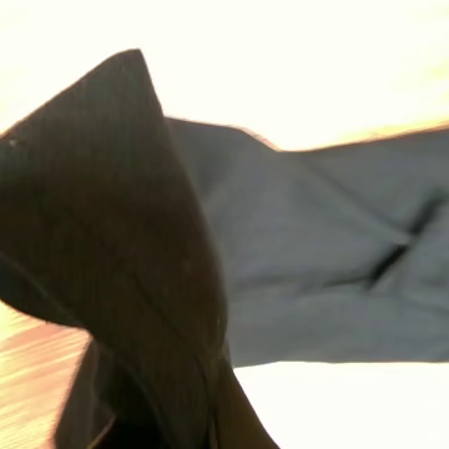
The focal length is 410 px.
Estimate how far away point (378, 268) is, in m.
0.32
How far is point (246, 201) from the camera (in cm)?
30.2
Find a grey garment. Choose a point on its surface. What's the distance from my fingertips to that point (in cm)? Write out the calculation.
Where the fingertips would meet: pixel (186, 369), depth ≈ 9.5 cm
Grey garment: pixel (391, 267), depth ≈ 32.4 cm
Ahead = object depth − fingertip depth = 32.4 − 9.5 = 22.9 cm
Right of the fingertips ≈ 16.2 cm
Down from the fingertips ≈ 0.0 cm
Distance = √(ahead² + right² + down²) = √(22.9² + 16.2² + 0.0²) = 28.1 cm
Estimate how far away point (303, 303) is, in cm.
32.0
